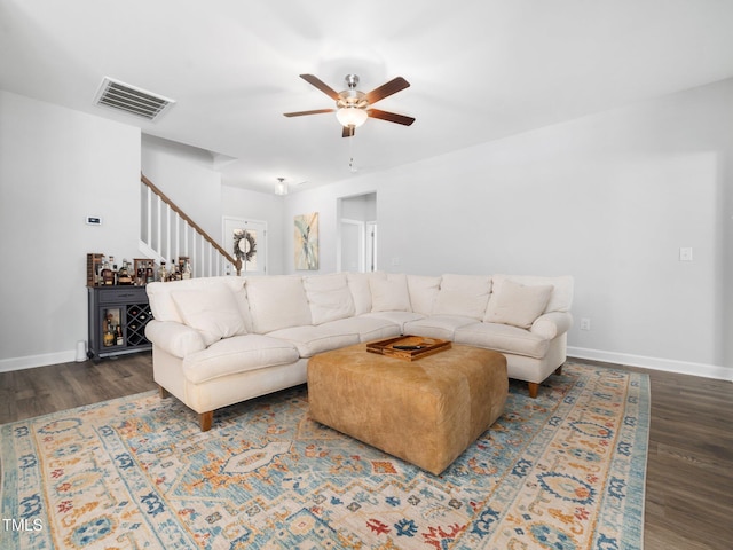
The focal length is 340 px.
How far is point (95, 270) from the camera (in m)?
3.645
